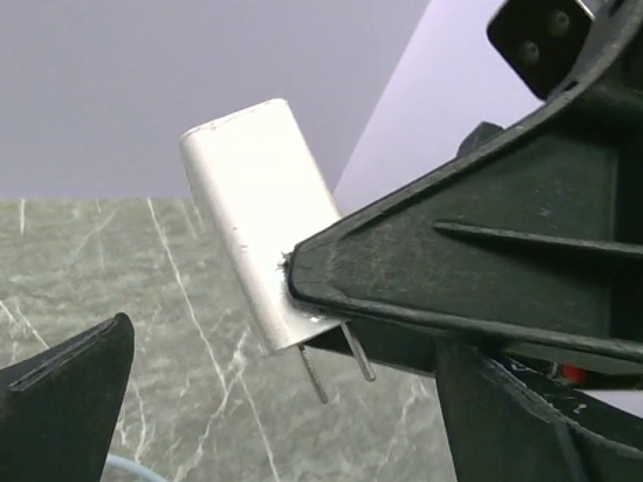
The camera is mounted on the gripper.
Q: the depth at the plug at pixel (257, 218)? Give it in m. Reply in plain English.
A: Seen from the camera, the plug at pixel (257, 218) lies at a depth of 0.118 m.
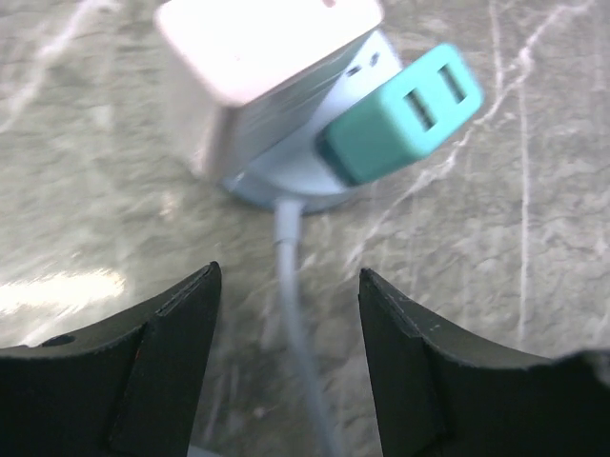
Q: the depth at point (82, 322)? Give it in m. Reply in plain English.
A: Seen from the camera, point (82, 322) lies at a depth of 0.134 m.
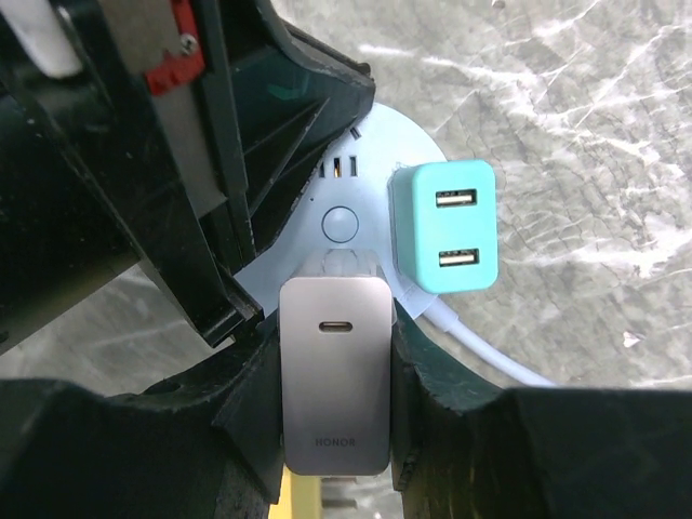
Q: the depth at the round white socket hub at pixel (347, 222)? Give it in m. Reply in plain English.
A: Seen from the camera, the round white socket hub at pixel (347, 222) lies at a depth of 0.165 m.
